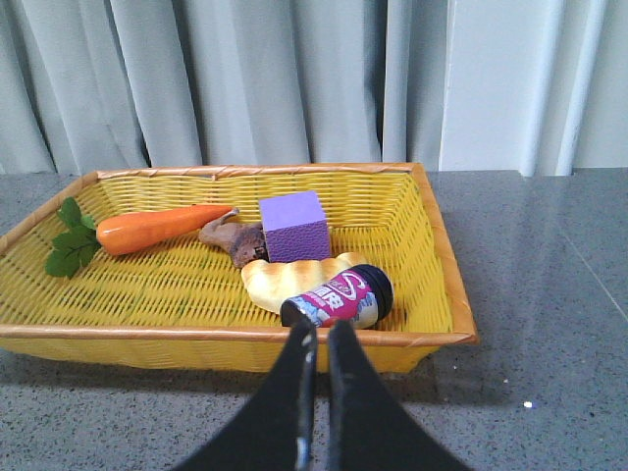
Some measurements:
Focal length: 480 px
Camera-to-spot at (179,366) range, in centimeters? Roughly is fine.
36cm
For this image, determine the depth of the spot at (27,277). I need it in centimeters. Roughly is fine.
44cm
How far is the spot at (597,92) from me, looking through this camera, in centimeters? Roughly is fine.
63cm
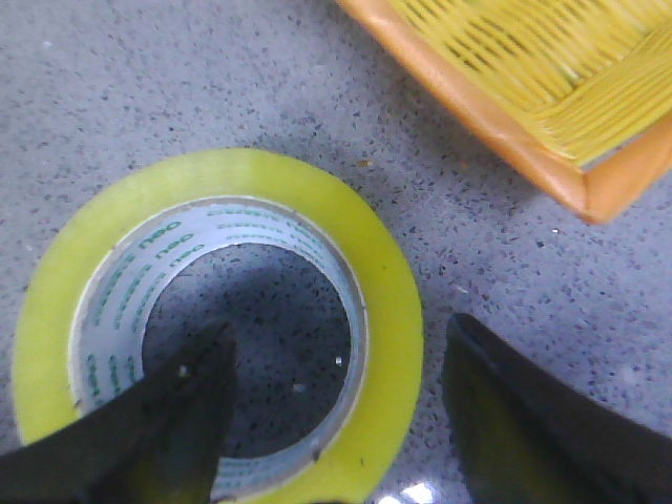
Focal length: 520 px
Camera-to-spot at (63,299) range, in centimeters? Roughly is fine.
14cm
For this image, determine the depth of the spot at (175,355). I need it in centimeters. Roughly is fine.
9cm
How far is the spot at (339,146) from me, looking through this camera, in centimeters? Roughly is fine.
21cm
